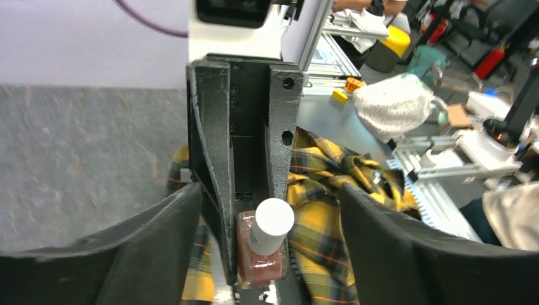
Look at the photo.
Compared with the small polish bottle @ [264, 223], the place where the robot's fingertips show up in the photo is higher.
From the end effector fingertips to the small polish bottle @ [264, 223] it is 4.5cm.
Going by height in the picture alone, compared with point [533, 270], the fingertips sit higher.
